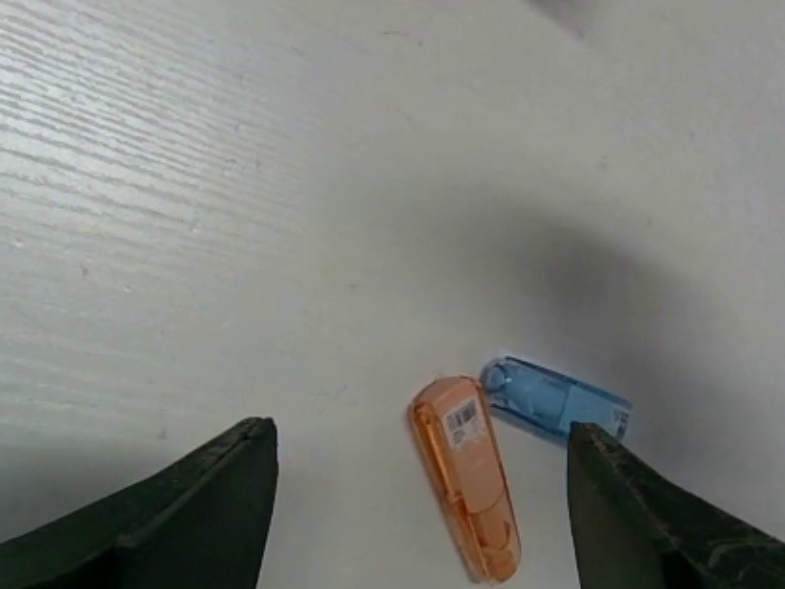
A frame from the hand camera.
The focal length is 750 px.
(1) Determine the physical width of the orange capsule.
(A) 2.7 centimeters
(B) 1.2 centimeters
(C) 5.9 centimeters
Solution: (A)
(2) Please tell me the depth of the orange capsule as seen from the camera.
(A) 74.0 centimeters
(B) 15.3 centimeters
(C) 43.8 centimeters
(D) 25.9 centimeters
Solution: (D)
